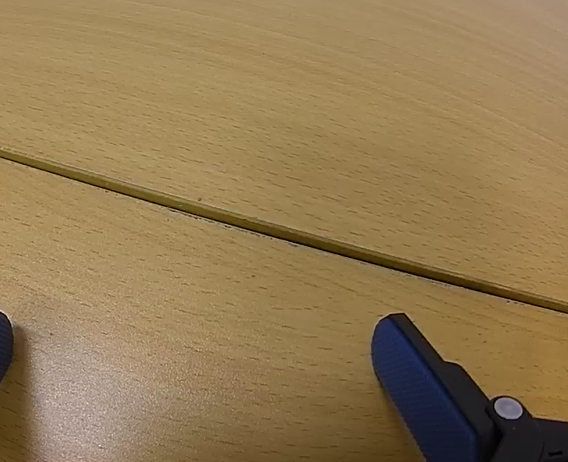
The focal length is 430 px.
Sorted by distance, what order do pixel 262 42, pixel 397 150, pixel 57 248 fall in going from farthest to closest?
pixel 262 42, pixel 397 150, pixel 57 248

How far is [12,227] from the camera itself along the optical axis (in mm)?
119

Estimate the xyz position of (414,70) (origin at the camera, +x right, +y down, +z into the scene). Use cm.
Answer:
(6.9, -7.7, 19.8)

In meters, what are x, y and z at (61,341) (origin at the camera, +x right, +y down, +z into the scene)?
(-0.061, 0.033, 0.106)

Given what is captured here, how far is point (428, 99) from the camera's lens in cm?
18.7

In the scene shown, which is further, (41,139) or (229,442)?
(41,139)

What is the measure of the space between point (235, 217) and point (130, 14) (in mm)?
130

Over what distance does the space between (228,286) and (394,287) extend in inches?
2.09

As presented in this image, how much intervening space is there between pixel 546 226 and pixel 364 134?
9.1 cm

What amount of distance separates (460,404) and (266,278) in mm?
71

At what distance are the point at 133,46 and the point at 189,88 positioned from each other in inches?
1.59

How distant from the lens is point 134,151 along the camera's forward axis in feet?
0.469

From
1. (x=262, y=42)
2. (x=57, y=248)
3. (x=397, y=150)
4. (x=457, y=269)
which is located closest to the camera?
(x=57, y=248)

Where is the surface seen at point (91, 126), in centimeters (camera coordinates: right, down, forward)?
(-7.2, -3.9, 14.6)

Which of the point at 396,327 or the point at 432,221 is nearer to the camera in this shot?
the point at 396,327

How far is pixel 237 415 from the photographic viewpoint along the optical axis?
10.7 cm

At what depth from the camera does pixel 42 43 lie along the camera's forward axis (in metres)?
0.166

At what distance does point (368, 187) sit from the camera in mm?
153

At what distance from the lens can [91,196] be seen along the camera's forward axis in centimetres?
13.1

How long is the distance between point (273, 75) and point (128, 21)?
0.079m

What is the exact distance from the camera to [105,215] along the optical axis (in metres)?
0.129

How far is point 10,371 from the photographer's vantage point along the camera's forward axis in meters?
0.098

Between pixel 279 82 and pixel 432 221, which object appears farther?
pixel 279 82
